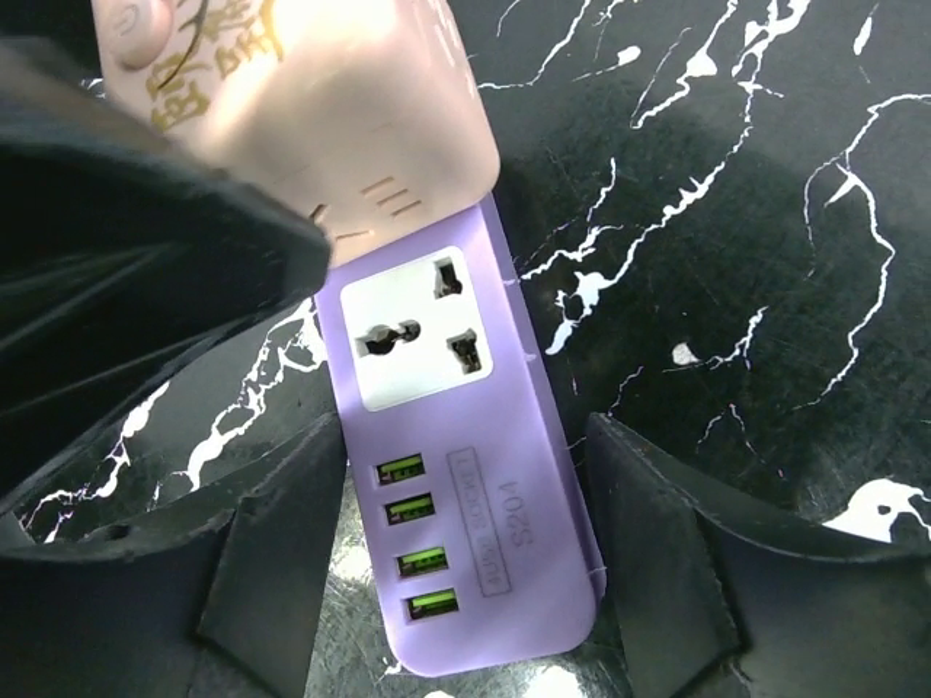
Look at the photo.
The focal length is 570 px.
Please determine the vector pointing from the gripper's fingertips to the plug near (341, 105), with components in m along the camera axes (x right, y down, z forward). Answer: [-0.019, -0.060, -0.058]
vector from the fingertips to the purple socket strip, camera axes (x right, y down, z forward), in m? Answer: [0.006, 0.028, -0.023]
